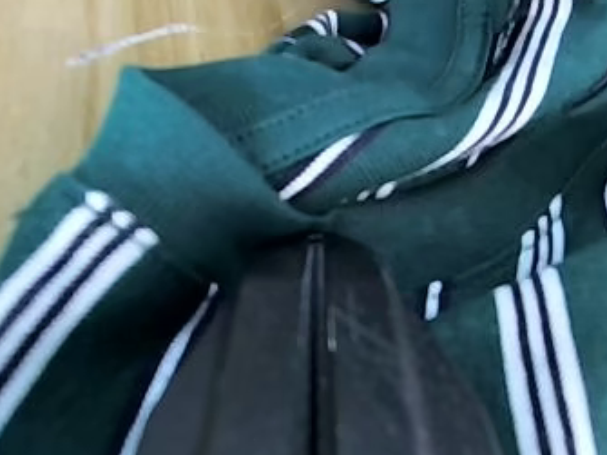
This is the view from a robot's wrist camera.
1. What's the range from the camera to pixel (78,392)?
~84 millimetres.
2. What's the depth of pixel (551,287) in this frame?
~91 millimetres.
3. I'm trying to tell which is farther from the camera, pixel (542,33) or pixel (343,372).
Pixel (542,33).
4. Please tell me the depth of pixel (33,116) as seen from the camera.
~104 millimetres.
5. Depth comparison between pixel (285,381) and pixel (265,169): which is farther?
Pixel (265,169).
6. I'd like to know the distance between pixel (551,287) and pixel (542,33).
~64 millimetres.
